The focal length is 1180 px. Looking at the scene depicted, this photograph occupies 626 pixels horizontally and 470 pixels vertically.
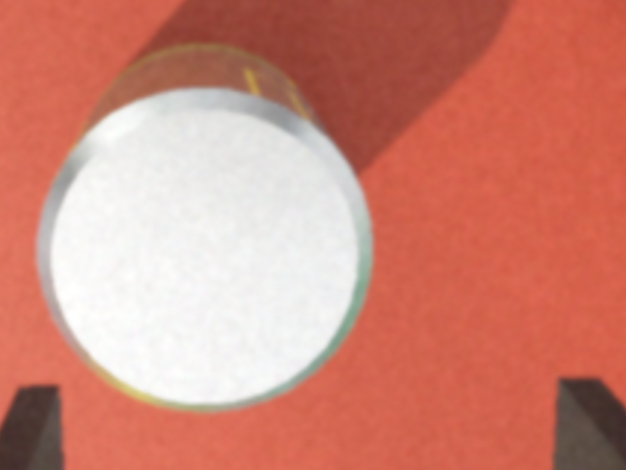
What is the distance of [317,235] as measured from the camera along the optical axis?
0.26 metres

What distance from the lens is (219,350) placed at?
0.26 meters

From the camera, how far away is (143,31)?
1.145 feet

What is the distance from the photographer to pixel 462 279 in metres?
0.38

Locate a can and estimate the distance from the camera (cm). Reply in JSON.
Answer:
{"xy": [205, 235], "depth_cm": 25.3}

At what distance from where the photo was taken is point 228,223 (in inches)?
9.97

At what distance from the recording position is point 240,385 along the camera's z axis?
0.863 ft

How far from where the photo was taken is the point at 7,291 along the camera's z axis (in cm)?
36.5
